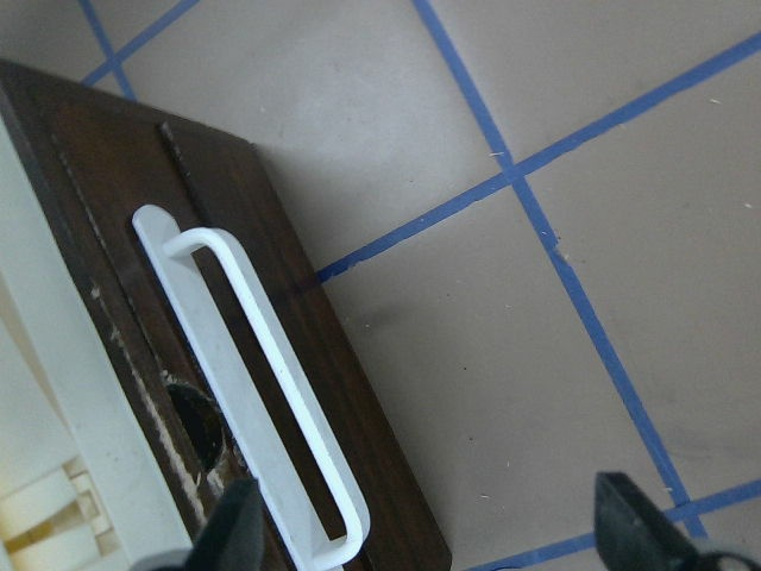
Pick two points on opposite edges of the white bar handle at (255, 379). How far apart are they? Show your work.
Actual size ≈ 3.8 cm
Edges: (217, 398), (297, 360)
Apparent size = √((297 - 217)² + (398 - 360)²) = 89 px
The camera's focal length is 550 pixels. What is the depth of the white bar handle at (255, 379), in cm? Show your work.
Distance = focal length · actual size / apparent size = 550 · 3.8 / 89 = 23.5 cm
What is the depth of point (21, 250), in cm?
19.9
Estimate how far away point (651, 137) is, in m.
0.34
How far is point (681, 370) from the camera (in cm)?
34.3
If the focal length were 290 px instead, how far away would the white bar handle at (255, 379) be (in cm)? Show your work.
Distance = focal length · actual size / apparent size = 290 · 3.8 / 89 = 12.4 cm
